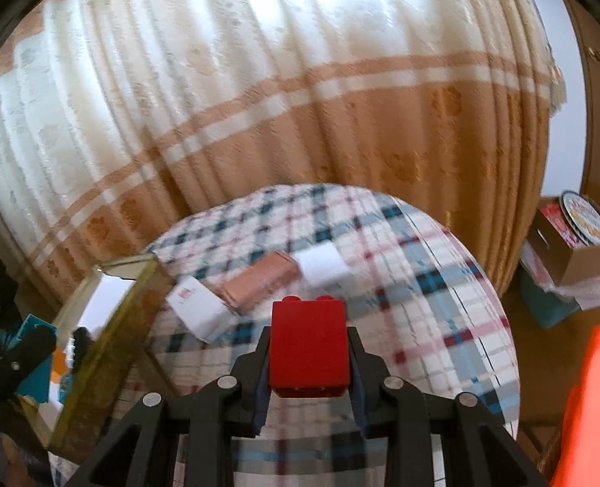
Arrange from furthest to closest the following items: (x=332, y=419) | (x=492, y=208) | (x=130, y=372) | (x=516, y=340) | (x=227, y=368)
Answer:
(x=516, y=340) → (x=492, y=208) → (x=130, y=372) → (x=227, y=368) → (x=332, y=419)

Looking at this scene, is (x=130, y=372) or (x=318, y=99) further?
(x=318, y=99)

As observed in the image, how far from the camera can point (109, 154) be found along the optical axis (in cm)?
46.3

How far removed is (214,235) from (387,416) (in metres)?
0.363

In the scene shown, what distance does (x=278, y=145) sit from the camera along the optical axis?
0.415 m

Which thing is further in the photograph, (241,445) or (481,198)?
(481,198)

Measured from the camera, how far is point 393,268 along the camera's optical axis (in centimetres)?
20.3

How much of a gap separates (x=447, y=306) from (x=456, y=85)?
20.42 inches

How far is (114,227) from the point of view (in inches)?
23.81

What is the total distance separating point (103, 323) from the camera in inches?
10.81

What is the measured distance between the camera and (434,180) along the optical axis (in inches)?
21.15

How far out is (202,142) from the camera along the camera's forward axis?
430mm

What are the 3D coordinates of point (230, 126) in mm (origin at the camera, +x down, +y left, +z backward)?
(-215, 126, -415)

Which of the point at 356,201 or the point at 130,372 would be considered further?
the point at 356,201

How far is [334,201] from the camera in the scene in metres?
0.325

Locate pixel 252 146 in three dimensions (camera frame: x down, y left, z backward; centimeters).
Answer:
(-18.0, 8.7, -44.0)

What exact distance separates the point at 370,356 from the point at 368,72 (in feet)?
1.678

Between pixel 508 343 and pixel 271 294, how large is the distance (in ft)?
0.664

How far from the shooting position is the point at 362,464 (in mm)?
94

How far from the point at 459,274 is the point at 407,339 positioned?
0.233ft

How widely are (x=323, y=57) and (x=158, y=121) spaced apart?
334mm

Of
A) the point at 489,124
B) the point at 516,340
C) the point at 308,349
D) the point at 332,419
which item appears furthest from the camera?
the point at 516,340

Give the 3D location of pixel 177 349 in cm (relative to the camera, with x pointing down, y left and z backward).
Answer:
(10.2, 12.4, -21.5)
